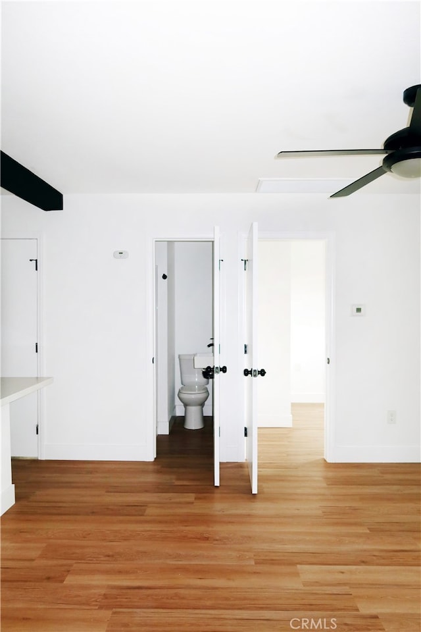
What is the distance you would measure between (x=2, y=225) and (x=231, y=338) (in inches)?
95.9

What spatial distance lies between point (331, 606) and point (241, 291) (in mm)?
2548

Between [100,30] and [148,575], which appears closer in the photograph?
[100,30]

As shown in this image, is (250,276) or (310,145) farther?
(250,276)

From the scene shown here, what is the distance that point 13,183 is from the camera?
3.14 metres

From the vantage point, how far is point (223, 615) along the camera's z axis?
1.98 meters

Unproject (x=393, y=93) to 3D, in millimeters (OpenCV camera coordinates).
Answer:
(923, -1123, 2100)

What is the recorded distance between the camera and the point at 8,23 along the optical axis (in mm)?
1564

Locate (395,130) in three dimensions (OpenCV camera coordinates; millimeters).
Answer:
(1142, -1147, 2570)

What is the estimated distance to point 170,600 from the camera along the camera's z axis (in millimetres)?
2084

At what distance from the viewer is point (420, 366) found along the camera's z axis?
398cm

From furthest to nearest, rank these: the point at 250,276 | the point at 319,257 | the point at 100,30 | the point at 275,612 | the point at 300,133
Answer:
the point at 319,257 > the point at 250,276 > the point at 300,133 > the point at 275,612 > the point at 100,30

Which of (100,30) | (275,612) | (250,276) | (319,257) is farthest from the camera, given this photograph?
(319,257)

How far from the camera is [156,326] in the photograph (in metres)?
4.62

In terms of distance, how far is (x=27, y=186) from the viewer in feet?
10.9

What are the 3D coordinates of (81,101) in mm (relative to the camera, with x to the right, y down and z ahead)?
(-681, -1134, 2199)

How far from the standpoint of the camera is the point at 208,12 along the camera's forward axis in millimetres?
1502

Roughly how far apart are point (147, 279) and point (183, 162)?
1231 mm

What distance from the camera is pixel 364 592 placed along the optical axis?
2148 millimetres

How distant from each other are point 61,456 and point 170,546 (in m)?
1.88

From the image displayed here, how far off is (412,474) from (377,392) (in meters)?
0.76

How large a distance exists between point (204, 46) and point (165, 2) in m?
0.28

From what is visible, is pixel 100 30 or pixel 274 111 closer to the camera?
pixel 100 30
